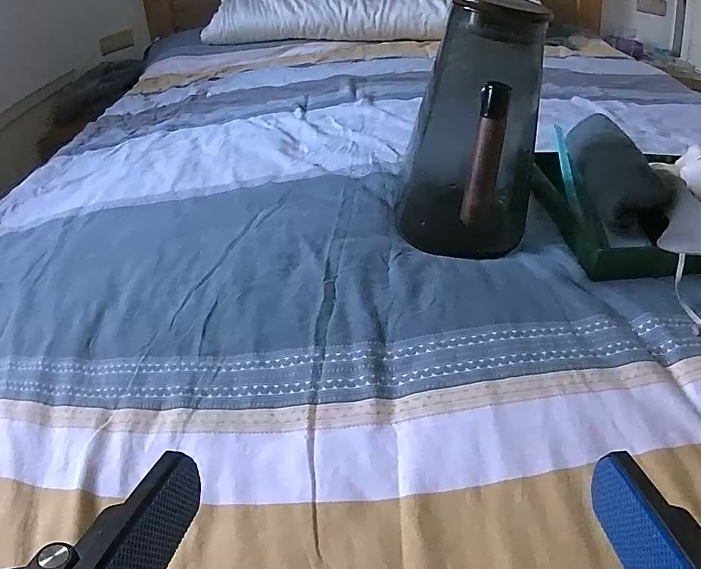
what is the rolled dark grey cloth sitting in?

a green tray

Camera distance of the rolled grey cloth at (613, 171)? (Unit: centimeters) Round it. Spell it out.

Forty centimetres

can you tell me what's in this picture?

a bed with a striped blue, white and tan cover, with a tall smoked-glass pitcher and a green tray of items on it, a white pillow at the far end, and two gripper fingers at the bottom edge.

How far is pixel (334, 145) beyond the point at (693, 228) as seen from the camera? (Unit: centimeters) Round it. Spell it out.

Thirty centimetres

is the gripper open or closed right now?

it's open

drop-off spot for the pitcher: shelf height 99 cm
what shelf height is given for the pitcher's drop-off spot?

99 cm

